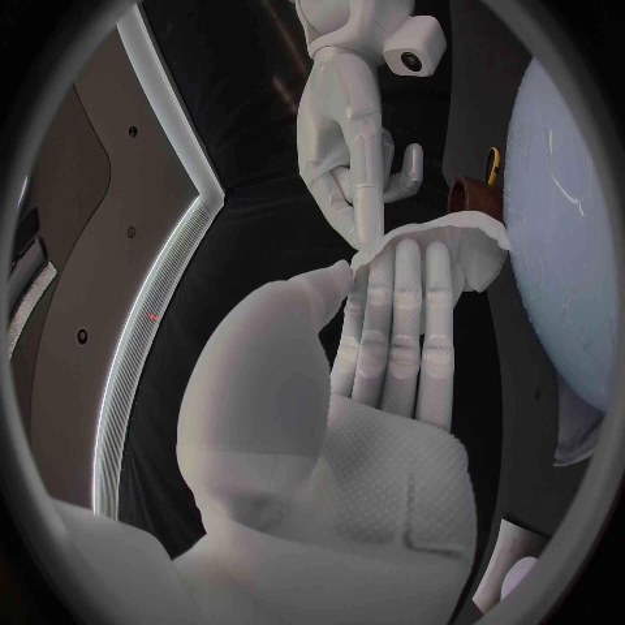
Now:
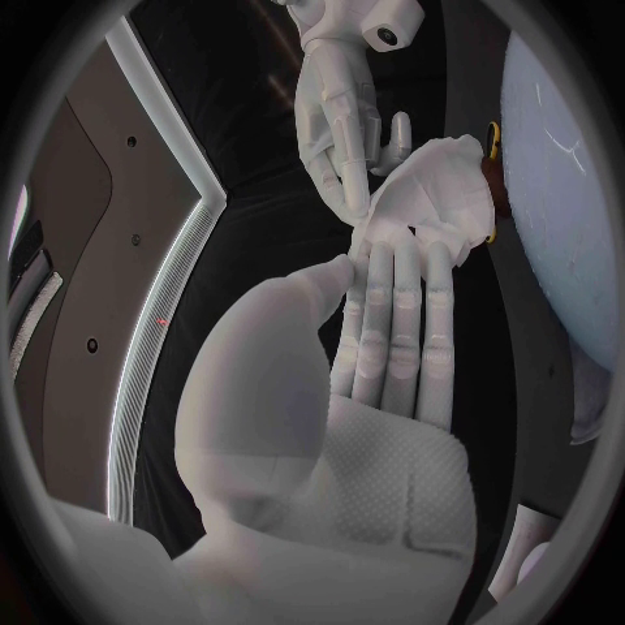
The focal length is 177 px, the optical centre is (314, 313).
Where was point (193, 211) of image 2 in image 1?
[190, 208]
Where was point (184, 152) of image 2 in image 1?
[184, 148]
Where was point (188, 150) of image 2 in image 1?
[188, 145]
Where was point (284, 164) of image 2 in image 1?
[284, 169]
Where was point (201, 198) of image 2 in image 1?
[199, 195]
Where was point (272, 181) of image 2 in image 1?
[271, 185]
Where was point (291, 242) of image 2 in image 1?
[286, 248]
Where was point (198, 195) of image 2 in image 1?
[196, 192]
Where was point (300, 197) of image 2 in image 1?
[297, 203]
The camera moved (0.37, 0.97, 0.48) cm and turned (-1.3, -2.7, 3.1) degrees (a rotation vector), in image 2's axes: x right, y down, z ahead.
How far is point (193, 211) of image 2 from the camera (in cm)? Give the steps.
Match in image 1: (190, 208)
Lens distortion: too large to triangulate
Estimated depth: about 105.9 cm
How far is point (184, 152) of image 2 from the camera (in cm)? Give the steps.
Match in image 1: (184, 148)
Lens distortion: too large to triangulate
Estimated depth: about 86.1 cm
